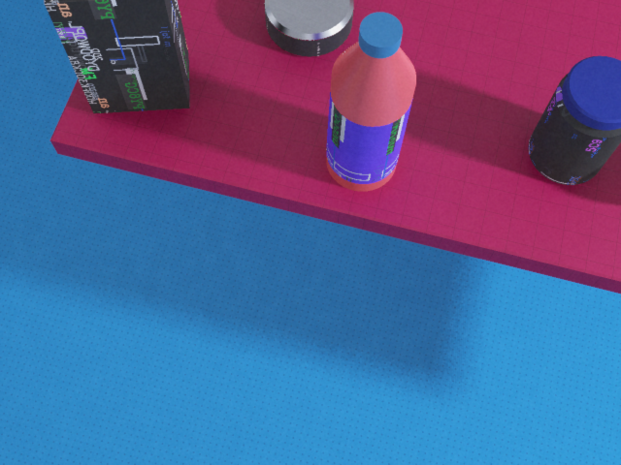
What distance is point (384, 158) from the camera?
67.1 centimetres

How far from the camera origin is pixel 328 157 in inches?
27.93

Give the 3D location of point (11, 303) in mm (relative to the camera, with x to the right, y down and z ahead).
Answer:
(-506, 121, 1358)

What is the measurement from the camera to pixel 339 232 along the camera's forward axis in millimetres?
1416

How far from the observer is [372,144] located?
643 millimetres

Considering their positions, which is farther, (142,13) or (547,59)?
(547,59)

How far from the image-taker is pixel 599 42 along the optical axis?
789 millimetres

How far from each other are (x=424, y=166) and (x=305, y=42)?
0.530 ft

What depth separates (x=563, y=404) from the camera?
4.279 ft

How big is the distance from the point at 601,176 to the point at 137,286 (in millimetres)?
864

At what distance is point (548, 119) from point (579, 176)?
6.6 centimetres

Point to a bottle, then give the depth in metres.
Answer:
[369, 106], 0.595 metres

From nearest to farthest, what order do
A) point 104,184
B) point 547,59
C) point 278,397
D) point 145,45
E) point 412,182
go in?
point 145,45 < point 412,182 < point 547,59 < point 278,397 < point 104,184

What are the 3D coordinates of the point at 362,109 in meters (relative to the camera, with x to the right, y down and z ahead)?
(0.039, -0.091, 0.598)

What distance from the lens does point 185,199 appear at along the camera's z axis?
143.8 cm

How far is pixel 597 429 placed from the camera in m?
1.29

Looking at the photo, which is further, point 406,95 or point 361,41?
point 406,95

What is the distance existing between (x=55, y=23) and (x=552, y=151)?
421 millimetres
